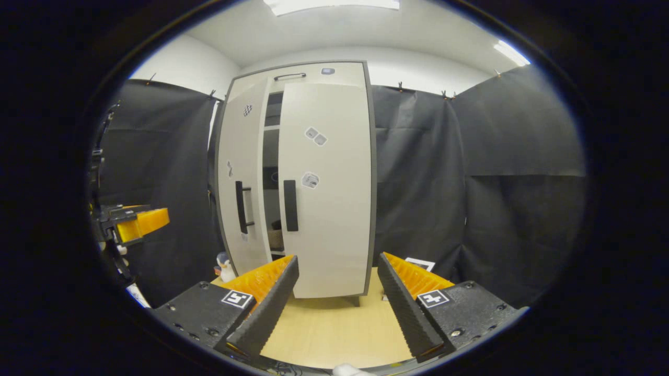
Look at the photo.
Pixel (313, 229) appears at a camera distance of 18.0 inches.
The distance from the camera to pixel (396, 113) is 38.6 inches.
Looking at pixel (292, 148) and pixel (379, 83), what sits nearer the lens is pixel (292, 148).
